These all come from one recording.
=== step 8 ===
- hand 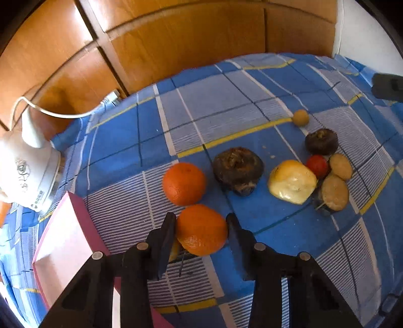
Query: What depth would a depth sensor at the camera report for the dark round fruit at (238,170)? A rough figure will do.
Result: approx. 13 centimeters
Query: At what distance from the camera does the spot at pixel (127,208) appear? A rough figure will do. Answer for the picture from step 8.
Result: approx. 16 centimeters
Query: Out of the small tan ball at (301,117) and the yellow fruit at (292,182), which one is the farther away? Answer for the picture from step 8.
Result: the small tan ball
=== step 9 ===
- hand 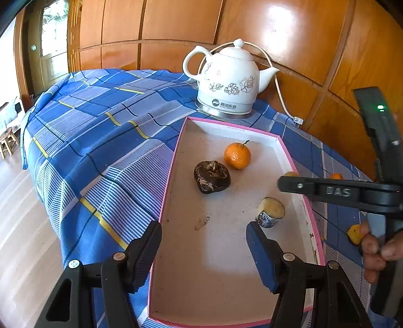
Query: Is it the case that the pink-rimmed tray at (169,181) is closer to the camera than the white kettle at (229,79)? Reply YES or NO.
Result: YES
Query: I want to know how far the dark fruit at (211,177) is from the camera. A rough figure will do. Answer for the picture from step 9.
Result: approx. 20 centimeters
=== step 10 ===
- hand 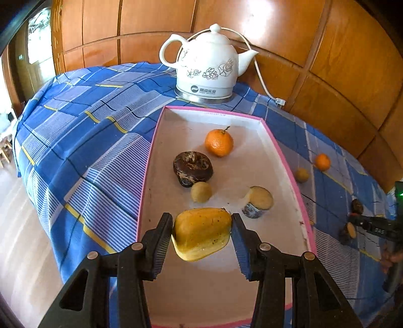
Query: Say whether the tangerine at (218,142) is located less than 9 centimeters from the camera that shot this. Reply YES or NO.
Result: NO
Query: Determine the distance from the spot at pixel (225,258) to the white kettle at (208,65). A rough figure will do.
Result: approx. 34 centimeters
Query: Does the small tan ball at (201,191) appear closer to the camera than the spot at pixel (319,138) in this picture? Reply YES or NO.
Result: YES
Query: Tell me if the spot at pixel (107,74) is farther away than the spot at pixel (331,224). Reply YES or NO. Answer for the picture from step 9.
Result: YES
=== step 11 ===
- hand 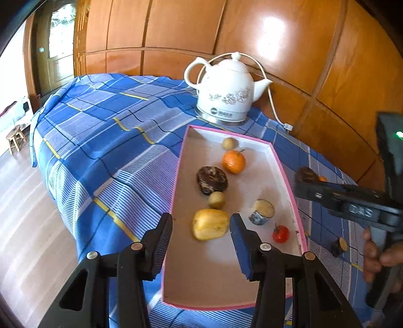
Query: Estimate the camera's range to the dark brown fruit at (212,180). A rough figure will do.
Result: approx. 22 centimeters
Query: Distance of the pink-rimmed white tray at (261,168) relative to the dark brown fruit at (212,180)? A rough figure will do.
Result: approx. 13 centimeters
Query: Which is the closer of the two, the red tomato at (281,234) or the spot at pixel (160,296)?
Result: the spot at pixel (160,296)
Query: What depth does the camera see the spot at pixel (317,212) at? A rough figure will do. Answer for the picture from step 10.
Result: approx. 20 centimeters
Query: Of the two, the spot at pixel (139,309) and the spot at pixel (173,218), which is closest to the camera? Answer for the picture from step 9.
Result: the spot at pixel (139,309)
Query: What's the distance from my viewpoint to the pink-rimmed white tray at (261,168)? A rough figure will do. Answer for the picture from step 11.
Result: approx. 30 centimeters
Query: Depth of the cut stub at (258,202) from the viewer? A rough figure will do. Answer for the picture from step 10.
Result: approx. 16 centimeters
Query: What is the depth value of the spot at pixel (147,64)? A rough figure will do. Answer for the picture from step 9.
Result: approx. 65 centimeters
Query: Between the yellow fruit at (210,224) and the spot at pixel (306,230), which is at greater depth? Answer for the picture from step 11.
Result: the spot at pixel (306,230)
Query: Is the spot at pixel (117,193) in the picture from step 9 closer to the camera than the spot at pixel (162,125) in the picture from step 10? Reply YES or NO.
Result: YES
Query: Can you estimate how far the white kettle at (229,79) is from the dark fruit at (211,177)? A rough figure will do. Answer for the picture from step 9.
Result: approx. 24 centimeters
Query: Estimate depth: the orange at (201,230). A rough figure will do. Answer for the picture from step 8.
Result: approx. 10 centimeters
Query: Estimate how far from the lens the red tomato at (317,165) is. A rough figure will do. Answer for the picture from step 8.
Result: approx. 12 centimeters
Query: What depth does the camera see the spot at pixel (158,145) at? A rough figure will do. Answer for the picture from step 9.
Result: approx. 25 centimeters
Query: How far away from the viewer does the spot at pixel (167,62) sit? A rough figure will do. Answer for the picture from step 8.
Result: approx. 27 centimeters
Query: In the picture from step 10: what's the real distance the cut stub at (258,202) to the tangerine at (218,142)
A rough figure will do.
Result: approx. 10 centimeters
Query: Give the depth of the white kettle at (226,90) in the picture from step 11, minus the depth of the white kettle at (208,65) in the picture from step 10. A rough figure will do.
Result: 6 centimeters
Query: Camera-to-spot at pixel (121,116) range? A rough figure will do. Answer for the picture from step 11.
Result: approx. 32 centimeters
